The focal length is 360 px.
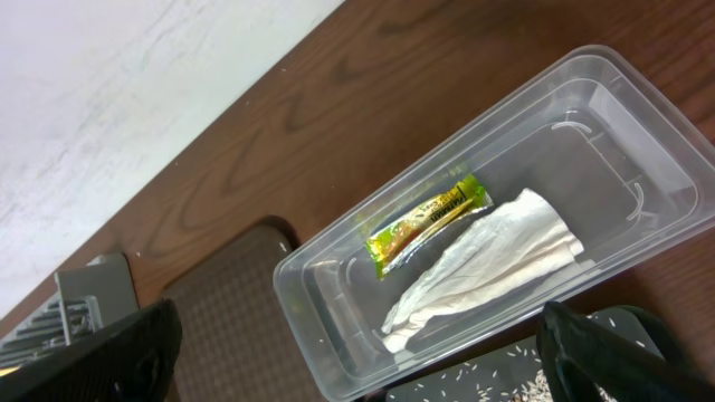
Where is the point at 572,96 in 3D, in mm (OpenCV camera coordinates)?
(175, -82, 287)

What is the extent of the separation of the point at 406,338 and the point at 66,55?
44.2 centimetres

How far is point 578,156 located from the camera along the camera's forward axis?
31.2cm

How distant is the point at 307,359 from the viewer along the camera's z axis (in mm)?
304

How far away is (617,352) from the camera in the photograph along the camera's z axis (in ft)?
0.226

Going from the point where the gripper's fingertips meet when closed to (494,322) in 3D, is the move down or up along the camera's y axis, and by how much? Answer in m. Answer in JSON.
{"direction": "down", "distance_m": 0.071}

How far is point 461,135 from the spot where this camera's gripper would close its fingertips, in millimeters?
213

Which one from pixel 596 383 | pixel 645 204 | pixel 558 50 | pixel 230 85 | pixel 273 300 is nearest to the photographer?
pixel 596 383

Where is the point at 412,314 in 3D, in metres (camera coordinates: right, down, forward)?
(0.055, 0.109, 0.343)

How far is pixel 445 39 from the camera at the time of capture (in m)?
0.384

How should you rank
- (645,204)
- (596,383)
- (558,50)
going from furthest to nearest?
(558,50)
(645,204)
(596,383)

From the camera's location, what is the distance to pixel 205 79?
46.6cm

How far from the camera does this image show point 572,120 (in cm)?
31.3

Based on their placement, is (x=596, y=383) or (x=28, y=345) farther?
(x=28, y=345)

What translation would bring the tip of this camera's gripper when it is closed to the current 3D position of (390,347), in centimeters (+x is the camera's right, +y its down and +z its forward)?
(3.6, 11.2, 26.3)

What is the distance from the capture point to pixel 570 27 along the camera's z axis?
1.081ft

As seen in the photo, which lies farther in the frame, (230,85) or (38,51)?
(230,85)

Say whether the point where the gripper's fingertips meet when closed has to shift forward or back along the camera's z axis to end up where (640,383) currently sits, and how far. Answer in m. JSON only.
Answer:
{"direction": "back", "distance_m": 0.031}

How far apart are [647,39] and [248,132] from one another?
0.445 meters

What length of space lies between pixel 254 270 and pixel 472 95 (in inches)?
13.33

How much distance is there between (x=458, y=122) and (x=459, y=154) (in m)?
0.085

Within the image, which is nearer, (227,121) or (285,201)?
(285,201)

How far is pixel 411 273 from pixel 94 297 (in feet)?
1.602

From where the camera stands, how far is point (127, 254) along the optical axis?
0.612m

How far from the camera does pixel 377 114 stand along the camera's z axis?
1.362 feet

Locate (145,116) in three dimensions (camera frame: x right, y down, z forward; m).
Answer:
(-0.276, -0.109, 0.476)

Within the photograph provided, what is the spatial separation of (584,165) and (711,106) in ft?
0.309
